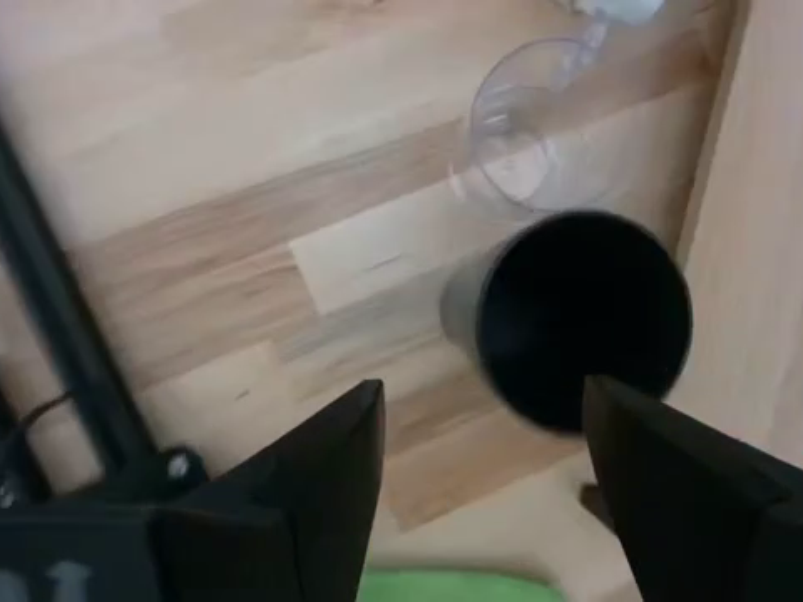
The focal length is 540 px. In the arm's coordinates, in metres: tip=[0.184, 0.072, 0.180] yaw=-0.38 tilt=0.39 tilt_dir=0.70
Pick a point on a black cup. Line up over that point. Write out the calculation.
Black cup: at (577, 315)
Going straight down, the gripper lands at: (385, 338)
Gap right in the image ≈ 0.090 m
Gap up in the image ≈ 0.013 m
Image right, in the arm's axes = (cos(yaw), sin(yaw)) = (cos(-0.38), sin(-0.38)) = (0.929, -0.371)
Image up, in the arm's axes = (-sin(yaw), cos(yaw)) = (0.371, 0.929)
Move = gap right · image right + gap up · image up = 0.090 · (0.929, -0.371) + 0.013 · (0.371, 0.929) = (0.088, -0.021) m
Goal = tip + move = (0.184, 0.072) + (0.088, -0.021) = (0.272, 0.051) m
Length of the move = √(0.088² + (-0.021)²) = 0.090 m
Lined up before moving (within 0.02 m)? 0.090 ≥ 0.02, so no
